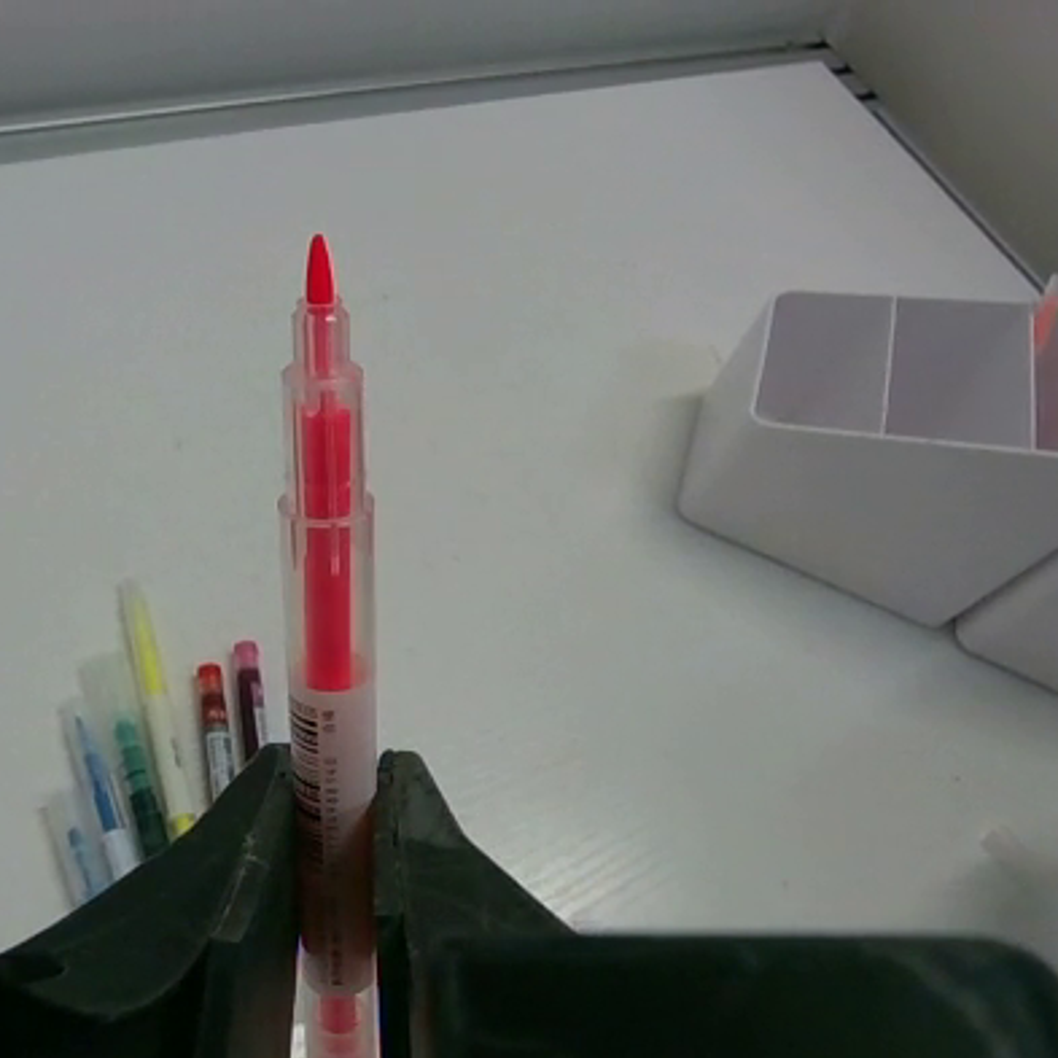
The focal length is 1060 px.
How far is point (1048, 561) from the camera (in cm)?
44.3
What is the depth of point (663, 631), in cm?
45.8
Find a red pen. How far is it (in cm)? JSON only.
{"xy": [327, 504], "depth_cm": 10.6}
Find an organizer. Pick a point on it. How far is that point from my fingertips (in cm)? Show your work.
Where the fingertips would meet: at (336, 770), depth ≈ 14.9 cm
Organizer: at (889, 445), depth ≈ 41.7 cm
Forward = object depth − fingertip depth = 41.7 − 14.9 = 26.8 cm
Right of the fingertips ≈ 21.0 cm
Down from the fingertips ≈ -10.0 cm
Distance = √(forward² + right² + down²) = √(26.8² + 21.0² + (-10.0)²) = 35.5 cm
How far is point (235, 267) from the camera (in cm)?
50.4
